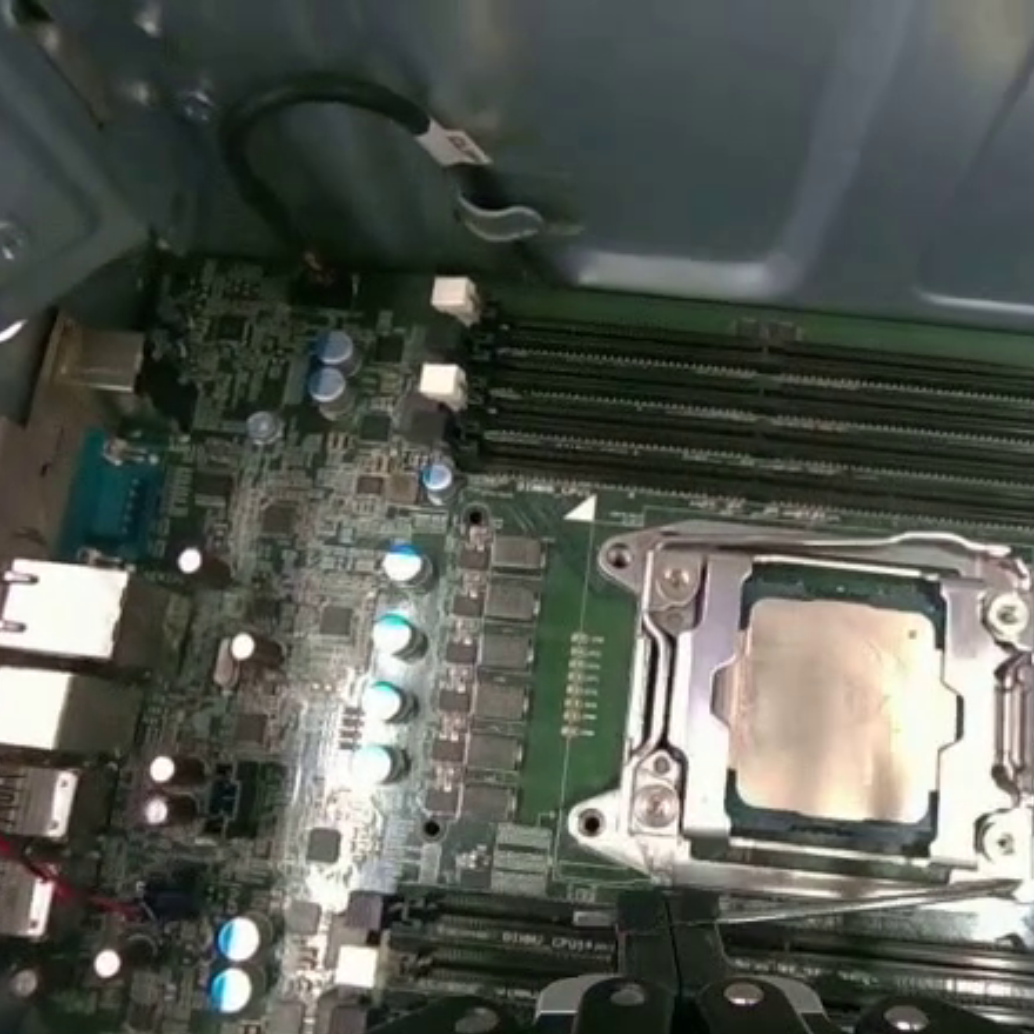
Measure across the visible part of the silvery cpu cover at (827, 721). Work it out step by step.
Physical size: about 7.6 cm
Edge pixels: (820, 906), (835, 537)
Apparent size = sqrt((835 - 820)^2 + (906 - 537)^2) = 369 px
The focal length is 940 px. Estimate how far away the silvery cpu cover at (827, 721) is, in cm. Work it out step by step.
Distance from the camera = focal length * physical size / apparent size = 940 * 7.6 / 369 = 19.4 cm
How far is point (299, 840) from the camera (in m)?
0.189
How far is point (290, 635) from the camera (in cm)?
19.8
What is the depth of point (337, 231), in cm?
20.3
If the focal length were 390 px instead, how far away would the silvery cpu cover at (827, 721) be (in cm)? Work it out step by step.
Distance from the camera = focal length * physical size / apparent size = 390 * 7.6 / 369 = 8.0 cm
